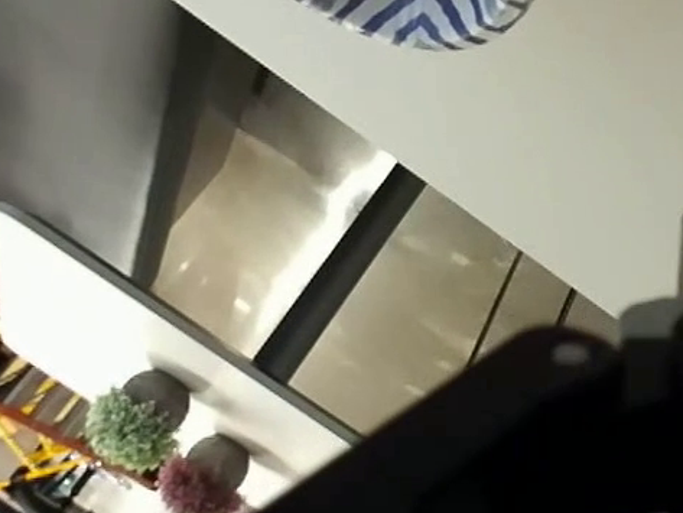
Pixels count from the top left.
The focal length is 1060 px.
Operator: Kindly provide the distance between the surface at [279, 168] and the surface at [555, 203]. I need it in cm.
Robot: 199.1 cm
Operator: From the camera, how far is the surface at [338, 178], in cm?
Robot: 244.6 cm
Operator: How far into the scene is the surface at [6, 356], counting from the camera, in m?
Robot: 3.323 m
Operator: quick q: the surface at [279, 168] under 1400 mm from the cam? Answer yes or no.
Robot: no
